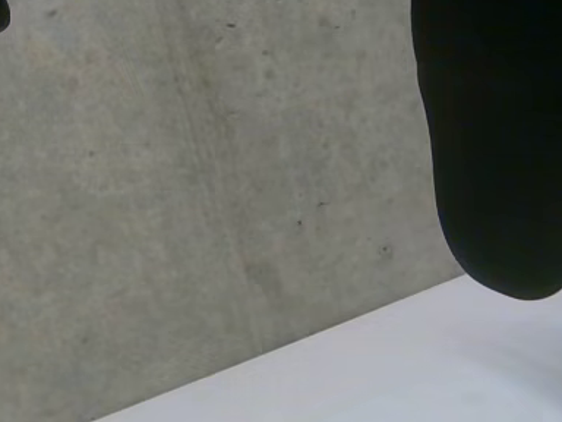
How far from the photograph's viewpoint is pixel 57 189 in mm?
659

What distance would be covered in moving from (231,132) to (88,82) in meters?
0.189

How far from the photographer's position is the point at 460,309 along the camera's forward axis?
77.3 cm

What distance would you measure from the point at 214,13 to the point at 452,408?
514 millimetres

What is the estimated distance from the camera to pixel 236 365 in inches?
30.15

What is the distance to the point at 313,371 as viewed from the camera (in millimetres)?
704

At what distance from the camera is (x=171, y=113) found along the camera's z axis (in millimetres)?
698

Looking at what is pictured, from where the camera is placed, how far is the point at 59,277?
671 mm

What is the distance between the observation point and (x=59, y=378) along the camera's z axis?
0.685 m

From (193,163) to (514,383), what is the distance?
421 mm

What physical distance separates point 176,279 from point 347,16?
41.4 cm

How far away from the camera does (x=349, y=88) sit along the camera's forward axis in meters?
0.783

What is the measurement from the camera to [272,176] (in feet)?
2.484

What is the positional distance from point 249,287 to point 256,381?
0.118 metres

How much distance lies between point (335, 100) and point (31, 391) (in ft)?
1.748

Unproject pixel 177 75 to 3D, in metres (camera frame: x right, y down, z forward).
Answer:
(-0.128, -0.168, 0.695)

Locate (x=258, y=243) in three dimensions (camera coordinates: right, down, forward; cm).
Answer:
(-3.1, 4.3, 76.0)

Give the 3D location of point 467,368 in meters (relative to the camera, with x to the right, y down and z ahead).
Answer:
(0.194, 0.164, 0.639)
